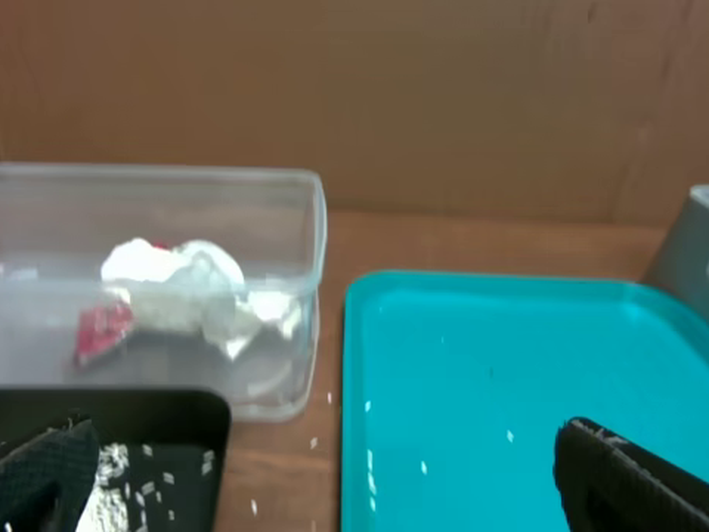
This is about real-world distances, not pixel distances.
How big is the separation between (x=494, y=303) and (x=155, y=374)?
29.5 centimetres

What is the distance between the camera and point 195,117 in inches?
22.32

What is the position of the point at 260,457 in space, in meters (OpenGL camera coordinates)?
(-0.058, -0.117, -0.290)

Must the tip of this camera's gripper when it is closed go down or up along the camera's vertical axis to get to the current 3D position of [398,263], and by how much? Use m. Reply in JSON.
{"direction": "up", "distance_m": 0.036}

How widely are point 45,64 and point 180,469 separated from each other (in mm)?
513

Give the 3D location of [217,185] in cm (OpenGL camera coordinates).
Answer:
(-12.0, 7.0, -41.4)

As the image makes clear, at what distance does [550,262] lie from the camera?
0.529 metres

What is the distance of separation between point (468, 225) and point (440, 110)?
0.141m

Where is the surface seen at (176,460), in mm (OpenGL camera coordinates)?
(-107, -116, -280)

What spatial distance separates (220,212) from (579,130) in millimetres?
424

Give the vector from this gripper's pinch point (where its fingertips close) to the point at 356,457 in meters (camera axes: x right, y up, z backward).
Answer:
(0.007, -0.081, -0.193)

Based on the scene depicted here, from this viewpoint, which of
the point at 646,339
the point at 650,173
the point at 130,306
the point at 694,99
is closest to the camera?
the point at 130,306

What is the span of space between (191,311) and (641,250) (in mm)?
520

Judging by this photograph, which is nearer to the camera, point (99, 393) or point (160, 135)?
point (99, 393)

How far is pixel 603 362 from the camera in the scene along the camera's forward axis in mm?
383

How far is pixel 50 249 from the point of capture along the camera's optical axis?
0.434 m

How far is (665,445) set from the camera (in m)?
0.316

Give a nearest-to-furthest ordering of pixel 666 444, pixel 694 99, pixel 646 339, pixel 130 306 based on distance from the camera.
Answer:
1. pixel 130 306
2. pixel 666 444
3. pixel 646 339
4. pixel 694 99

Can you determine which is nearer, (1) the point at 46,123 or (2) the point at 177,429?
(2) the point at 177,429

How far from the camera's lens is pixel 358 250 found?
527mm

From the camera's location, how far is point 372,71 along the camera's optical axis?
539mm

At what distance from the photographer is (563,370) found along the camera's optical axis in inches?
14.67

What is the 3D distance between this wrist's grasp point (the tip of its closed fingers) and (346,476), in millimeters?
195

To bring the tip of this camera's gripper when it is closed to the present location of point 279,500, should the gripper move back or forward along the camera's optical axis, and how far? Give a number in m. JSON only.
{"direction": "forward", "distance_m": 0.171}

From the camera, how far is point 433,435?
310 millimetres

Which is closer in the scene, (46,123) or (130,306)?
(130,306)

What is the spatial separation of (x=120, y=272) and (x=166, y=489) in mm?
181
